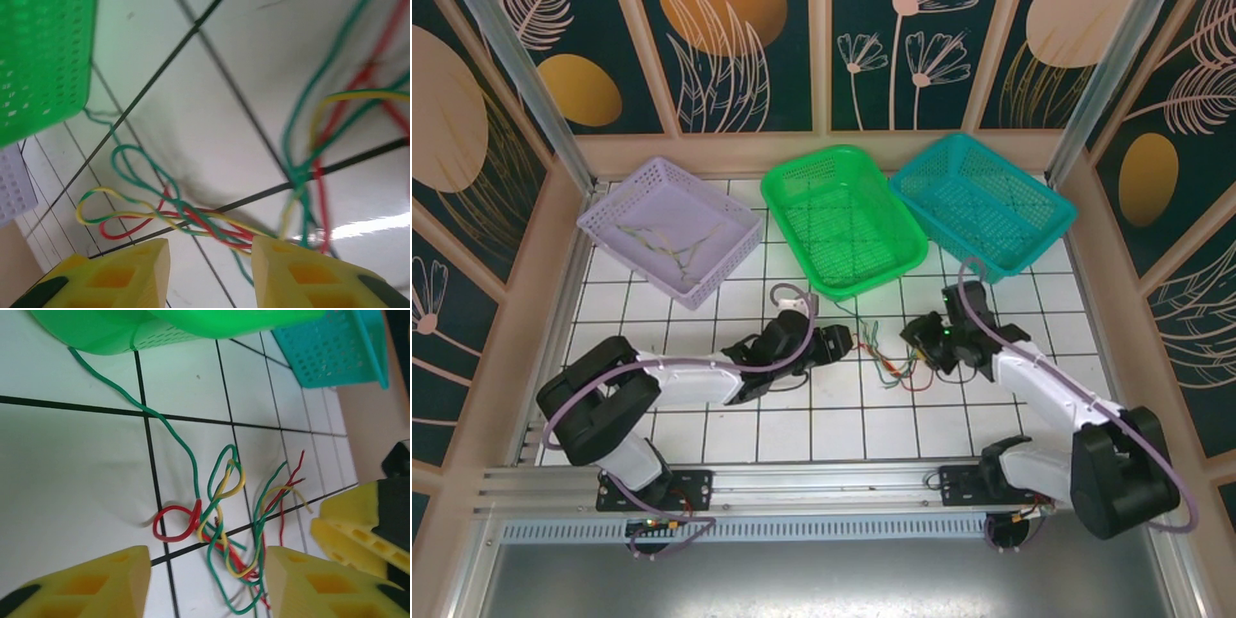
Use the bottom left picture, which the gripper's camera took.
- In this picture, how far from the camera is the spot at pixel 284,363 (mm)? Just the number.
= 372
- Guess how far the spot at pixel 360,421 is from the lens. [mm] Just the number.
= 561
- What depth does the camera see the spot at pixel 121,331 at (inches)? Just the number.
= 5
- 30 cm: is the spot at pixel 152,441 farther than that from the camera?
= nope
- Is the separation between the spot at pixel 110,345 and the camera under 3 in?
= nope
